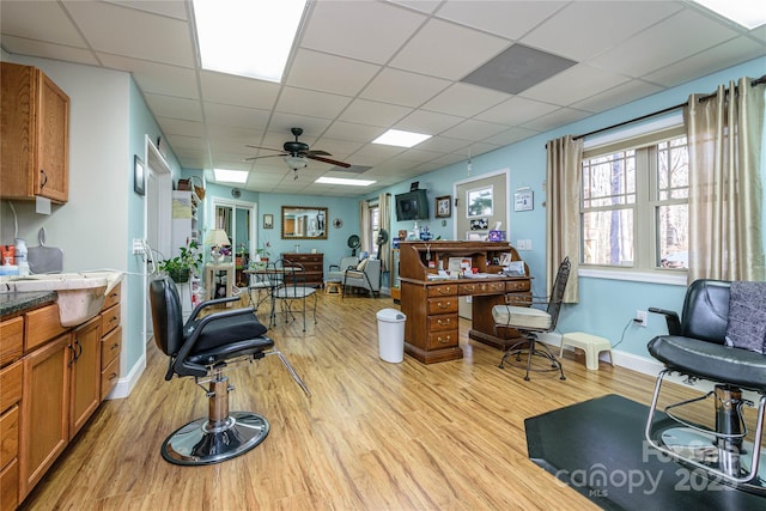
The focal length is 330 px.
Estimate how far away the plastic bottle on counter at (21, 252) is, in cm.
200.4
